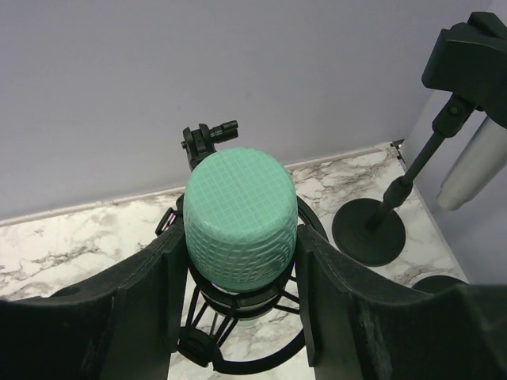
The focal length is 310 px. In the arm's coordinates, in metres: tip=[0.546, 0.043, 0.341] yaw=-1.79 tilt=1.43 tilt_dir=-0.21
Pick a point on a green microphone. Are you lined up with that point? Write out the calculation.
Green microphone: at (242, 210)
Going straight down, the gripper lands at: (242, 232)
Gap right in the picture: about 0.004 m
Gap up in the picture: about -0.018 m, after correcting for the viewing angle (in raw pixels, the point is above the landing spot)
Picture right, in the arm's axes = (cos(yaw), sin(yaw)) = (cos(-1.79), sin(-1.79)) = (-0.217, -0.976)
Picture up, in the arm's axes = (-sin(yaw), cos(yaw)) = (0.976, -0.217)
Move = gap right * picture right + gap up * picture up = 0.004 * (-0.217, -0.976) + (-0.018) * (0.976, -0.217) = (-0.018, 0.000) m
New position = tip + move = (0.546, 0.043) + (-0.018, 0.000) = (0.528, 0.043) m
Length of the move = sqrt((-0.018)^2 + 0.000^2) = 0.018 m
Lined up (within 0.02 m)? 0.018 < 0.02, so yes
